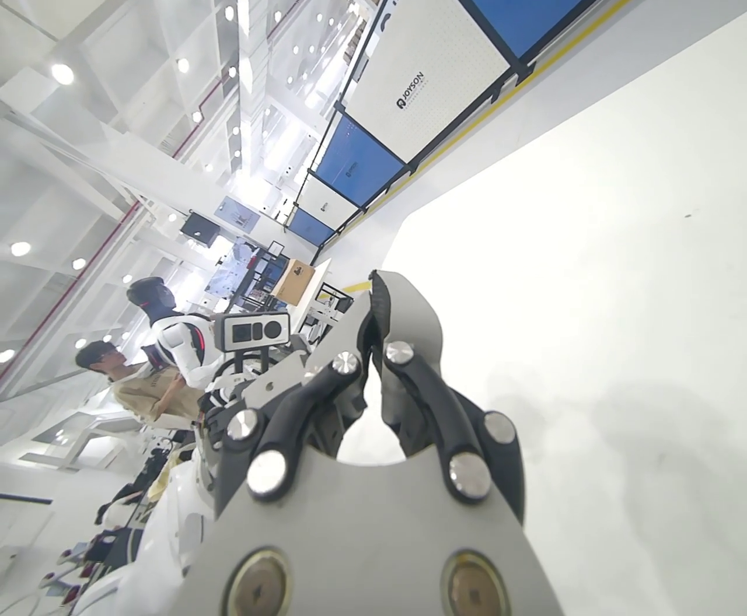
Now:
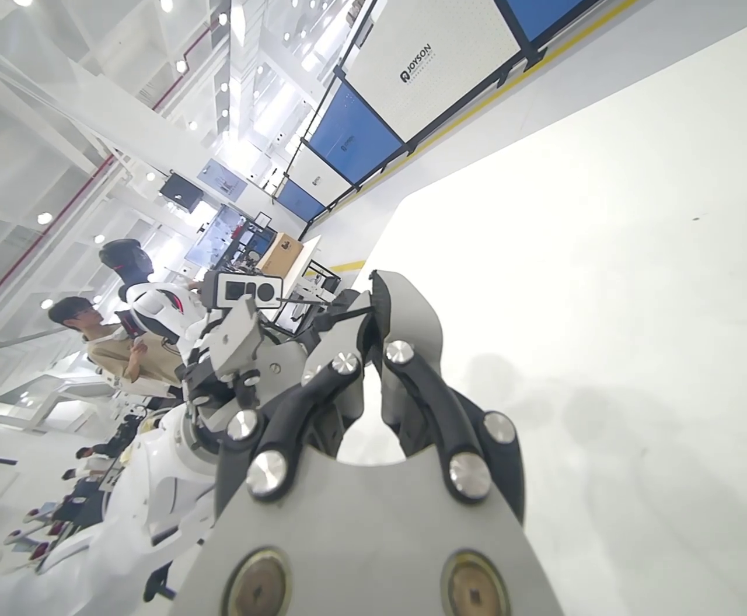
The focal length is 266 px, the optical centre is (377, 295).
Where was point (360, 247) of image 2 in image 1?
[369, 266]
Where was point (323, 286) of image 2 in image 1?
[337, 307]
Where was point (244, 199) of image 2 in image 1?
[257, 230]
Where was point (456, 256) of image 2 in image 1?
[461, 268]
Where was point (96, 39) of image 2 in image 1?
[123, 103]
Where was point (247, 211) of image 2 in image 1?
[261, 241]
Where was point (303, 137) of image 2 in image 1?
[310, 168]
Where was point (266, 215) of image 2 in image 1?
[279, 243]
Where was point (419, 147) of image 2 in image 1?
[421, 166]
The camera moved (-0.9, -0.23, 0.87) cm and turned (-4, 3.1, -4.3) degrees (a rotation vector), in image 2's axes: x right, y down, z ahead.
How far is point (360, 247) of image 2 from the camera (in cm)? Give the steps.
Match in image 1: (369, 266)
Lens distortion: small
Corrected for the turn = (369, 266) rotated by (4, -3.1, 4.3) degrees = (357, 246)
Parallax in x = 357 - 360 = -3 px, too small to triangulate
Depth by eye ≈ 253.3 cm
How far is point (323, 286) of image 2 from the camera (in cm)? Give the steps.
Match in image 1: (337, 307)
Lens distortion: small
Corrected for the turn = (337, 307) rotated by (4, -3.1, 4.3) degrees = (322, 285)
Parallax in x = 322 - 323 = -1 px, too small to triangulate
Depth by eye ≈ 240.7 cm
